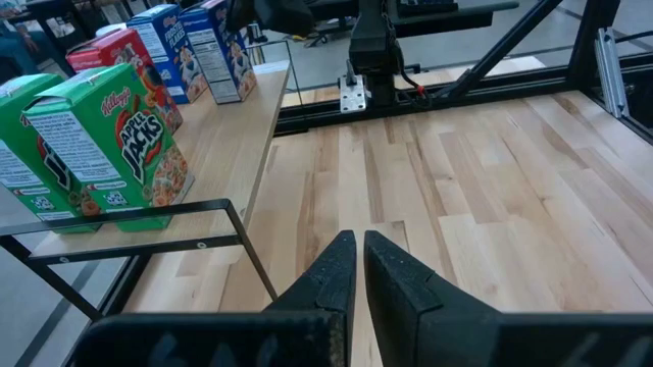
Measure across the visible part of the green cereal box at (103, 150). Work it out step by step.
Real span ≈ 7.7 cm
Edges: (70, 169), (160, 120)
Apparent span = √((160 - 70)² + (169 - 120)²) = 102 px
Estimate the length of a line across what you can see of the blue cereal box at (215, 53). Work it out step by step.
Real span ≈ 6.5 cm
Edges: (199, 61), (243, 42)
Apparent span = √((243 - 199)² + (61 - 42)²) = 48 px
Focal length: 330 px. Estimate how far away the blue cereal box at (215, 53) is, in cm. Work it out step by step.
Depth = focal length × real span / apparent span = 330 × 6.5 / 48 = 44.7 cm
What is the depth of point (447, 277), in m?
0.36
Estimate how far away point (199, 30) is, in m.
0.40
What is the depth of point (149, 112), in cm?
27.6
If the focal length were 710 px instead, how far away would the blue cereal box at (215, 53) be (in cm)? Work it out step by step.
Depth = focal length × real span / apparent span = 710 × 6.5 / 48 = 96.1 cm
